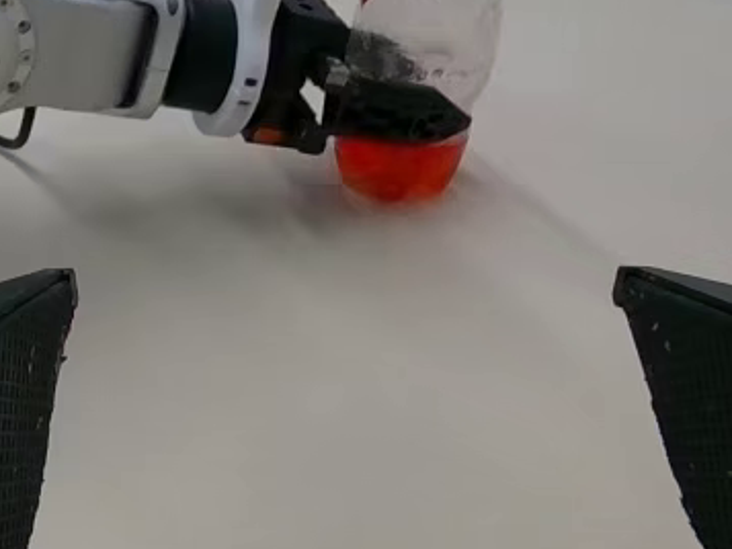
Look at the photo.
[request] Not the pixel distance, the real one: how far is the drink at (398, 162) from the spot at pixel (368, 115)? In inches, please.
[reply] About 1.6 inches.
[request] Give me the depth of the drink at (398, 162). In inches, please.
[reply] 14.9 inches or so.
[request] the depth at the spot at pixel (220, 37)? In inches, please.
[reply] It's 12.1 inches away.
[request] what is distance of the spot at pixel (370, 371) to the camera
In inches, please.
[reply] Roughly 12.2 inches from the viewpoint.
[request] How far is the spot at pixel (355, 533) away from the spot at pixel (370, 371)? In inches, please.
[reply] 2.8 inches
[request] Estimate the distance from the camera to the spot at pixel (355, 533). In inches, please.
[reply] It's roughly 10.0 inches from the lens.
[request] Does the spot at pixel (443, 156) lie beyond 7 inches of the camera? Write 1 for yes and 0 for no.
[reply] 1
